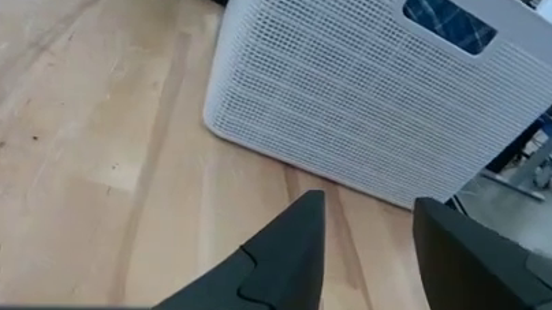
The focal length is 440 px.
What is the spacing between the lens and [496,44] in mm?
323

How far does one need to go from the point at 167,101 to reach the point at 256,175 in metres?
0.105

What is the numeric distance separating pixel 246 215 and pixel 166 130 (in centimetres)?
9.9

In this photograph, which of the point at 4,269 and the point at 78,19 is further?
the point at 78,19

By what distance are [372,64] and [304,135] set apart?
0.279 ft

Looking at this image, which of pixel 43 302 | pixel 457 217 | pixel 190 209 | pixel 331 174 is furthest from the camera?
pixel 331 174

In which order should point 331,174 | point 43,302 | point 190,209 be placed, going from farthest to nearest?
point 331,174 > point 190,209 > point 43,302

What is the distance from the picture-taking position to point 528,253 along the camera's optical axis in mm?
71

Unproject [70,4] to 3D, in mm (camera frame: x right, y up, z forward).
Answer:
(-202, 149, 458)

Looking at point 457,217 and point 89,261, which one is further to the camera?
point 89,261

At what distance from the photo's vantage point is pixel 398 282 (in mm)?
349

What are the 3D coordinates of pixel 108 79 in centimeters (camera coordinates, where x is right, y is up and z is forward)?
(-13.9, 6.3, 38.6)

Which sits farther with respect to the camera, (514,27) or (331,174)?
(331,174)

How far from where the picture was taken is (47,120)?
31.4 centimetres

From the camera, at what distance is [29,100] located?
0.321m

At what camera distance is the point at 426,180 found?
40.7cm

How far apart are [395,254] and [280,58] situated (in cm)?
19.1

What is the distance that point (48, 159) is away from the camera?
0.941 feet

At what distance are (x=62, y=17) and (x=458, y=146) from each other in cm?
38.4

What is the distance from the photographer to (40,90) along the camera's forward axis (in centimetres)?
33.4

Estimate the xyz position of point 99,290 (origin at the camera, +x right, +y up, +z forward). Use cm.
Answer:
(-8.8, -6.8, 23.4)

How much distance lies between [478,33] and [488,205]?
107.65 inches

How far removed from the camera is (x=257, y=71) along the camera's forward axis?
0.345 m
